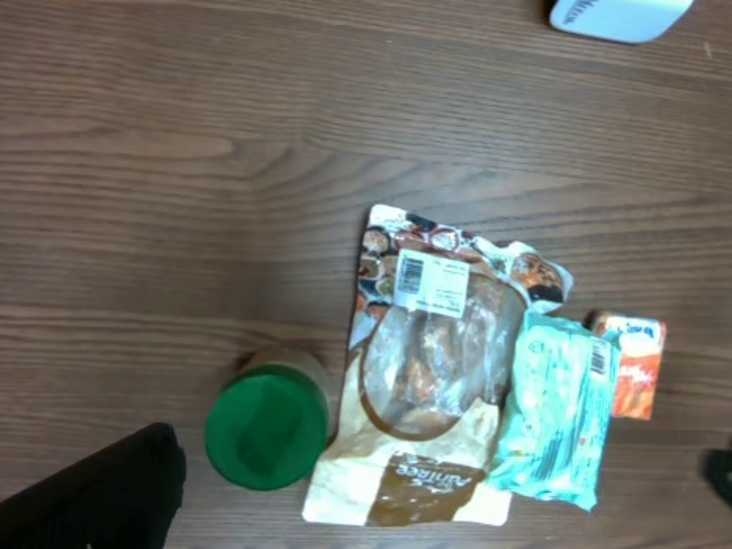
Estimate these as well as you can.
Prompt: To help someone find the green lid, should I tell them to look left of the pale green packet located at (559,407) in the image?
Response: yes

Prompt: Does the green lid sit sideways between the pale green packet located at (559,407) and the image's right edge?
Response: no

